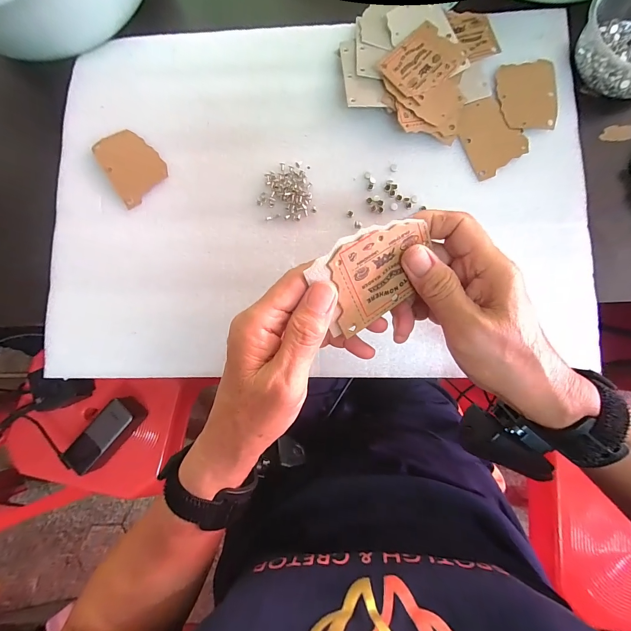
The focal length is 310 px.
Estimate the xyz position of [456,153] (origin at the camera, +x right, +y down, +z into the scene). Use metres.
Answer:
(0.139, -0.160, 0.305)

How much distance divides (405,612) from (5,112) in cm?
62.7

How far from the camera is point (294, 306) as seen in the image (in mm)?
181

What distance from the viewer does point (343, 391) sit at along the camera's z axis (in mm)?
424

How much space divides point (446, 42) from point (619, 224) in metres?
0.246

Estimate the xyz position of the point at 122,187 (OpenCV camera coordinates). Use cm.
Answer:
(-19.5, -12.9, 31.3)

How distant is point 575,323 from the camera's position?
291mm

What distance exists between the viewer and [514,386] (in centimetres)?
18.2

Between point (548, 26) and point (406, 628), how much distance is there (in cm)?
53.1

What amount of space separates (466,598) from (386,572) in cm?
4.6

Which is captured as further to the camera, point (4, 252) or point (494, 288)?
point (4, 252)

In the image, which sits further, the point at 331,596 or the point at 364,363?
the point at 364,363

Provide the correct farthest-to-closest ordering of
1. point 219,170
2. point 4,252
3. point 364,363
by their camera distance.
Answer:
point 4,252
point 219,170
point 364,363

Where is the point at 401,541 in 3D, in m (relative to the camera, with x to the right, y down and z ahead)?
(0.070, 0.184, 0.252)

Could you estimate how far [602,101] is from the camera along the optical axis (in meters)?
0.313

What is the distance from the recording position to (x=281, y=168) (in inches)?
12.33

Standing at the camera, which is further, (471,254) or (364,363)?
(364,363)

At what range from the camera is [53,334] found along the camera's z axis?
11.87 inches

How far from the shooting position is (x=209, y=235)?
0.313 metres

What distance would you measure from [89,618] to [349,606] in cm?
19.4

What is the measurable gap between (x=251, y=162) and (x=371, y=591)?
1.182 feet

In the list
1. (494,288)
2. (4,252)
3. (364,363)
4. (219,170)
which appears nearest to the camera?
(494,288)

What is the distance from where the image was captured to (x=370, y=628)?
6.52 inches
